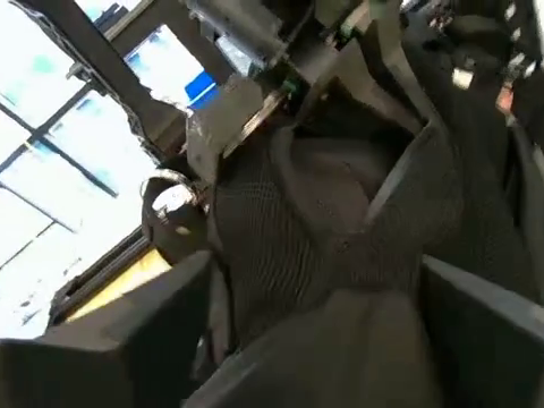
How far away from the viewer does point 421,340 sit? Measure in centimeters. Approximately 9.5 centimeters.
Point 398,308 — depth? Measure in centimeters. Approximately 9.9 centimeters.
Find out if point 181,380 is farther than 20 centimeters from the camera
Yes or no? No.
From the camera, how far is point 88,98? Measure in centimeters. Approximately 304.8 centimeters.
the camera and point 423,376 less than 20 centimeters apart? Yes or no? Yes.
How far off is point 170,110 from whoever took this picture? Measure in centimeters. Approximately 52.9 centimeters.
Depth to point 427,326, please. Measure in centimeters. Approximately 9.3 centimeters.
